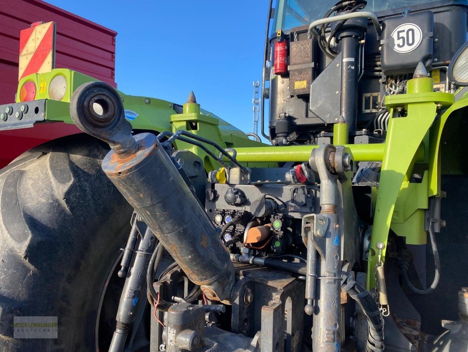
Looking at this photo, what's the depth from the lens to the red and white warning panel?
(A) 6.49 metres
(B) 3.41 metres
B
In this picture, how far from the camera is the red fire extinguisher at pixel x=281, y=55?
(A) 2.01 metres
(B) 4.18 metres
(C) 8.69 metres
B
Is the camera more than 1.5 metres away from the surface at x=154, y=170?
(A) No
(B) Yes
B
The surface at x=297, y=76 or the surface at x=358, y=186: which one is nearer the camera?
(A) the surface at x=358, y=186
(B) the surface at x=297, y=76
A
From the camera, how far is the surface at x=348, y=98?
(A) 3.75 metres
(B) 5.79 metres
A
